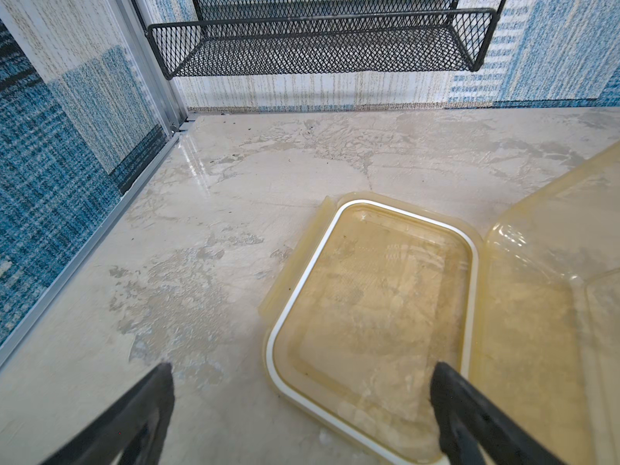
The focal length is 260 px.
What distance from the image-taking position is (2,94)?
218mm

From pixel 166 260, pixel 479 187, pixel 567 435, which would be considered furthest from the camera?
pixel 479 187

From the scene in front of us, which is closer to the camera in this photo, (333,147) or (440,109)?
(333,147)

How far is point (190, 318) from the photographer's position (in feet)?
0.632

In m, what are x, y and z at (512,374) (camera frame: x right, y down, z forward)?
(0.119, 0.078, 0.159)

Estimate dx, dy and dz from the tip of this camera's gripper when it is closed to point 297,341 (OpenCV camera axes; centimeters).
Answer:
(-0.7, 2.1, 8.1)

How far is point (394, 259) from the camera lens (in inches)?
8.42

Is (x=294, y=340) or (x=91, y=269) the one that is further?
(x=91, y=269)

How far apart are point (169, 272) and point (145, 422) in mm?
160

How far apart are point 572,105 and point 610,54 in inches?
2.28

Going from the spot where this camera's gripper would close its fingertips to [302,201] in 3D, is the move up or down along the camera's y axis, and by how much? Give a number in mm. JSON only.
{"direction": "up", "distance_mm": 78}

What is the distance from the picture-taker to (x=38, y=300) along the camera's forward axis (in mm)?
257

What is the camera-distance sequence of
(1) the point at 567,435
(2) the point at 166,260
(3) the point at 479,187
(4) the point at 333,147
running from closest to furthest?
(1) the point at 567,435 → (2) the point at 166,260 → (3) the point at 479,187 → (4) the point at 333,147

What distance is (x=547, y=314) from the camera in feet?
0.590

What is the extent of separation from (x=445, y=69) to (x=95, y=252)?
369mm

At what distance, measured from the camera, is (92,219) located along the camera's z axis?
0.310 meters

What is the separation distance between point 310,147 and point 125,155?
25.4 centimetres

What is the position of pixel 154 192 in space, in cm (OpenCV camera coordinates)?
(-17.8, -4.3, 29.1)

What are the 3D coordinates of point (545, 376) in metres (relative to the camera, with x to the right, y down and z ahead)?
(0.137, 0.078, 0.158)

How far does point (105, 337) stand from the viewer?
0.188 metres

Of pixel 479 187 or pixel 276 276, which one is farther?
pixel 479 187

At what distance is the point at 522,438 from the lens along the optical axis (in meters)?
0.063

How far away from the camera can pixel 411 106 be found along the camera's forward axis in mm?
371

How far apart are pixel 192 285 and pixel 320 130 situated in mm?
244

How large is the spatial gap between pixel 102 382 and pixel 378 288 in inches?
7.71

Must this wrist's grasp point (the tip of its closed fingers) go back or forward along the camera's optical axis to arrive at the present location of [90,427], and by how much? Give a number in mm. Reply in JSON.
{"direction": "back", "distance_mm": 30}

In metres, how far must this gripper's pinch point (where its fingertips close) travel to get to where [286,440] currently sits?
0.077
